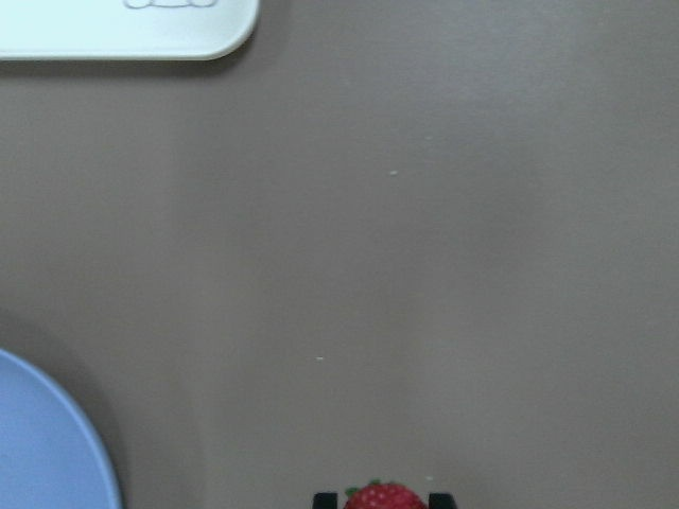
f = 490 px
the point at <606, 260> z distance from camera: 26.7 centimeters.
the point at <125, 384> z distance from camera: 30.0 centimeters.
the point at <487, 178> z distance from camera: 27.6 centimeters.
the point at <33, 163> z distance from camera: 31.1 centimeters.
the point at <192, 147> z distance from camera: 29.8 centimeters.
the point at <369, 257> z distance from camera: 28.3 centimeters.
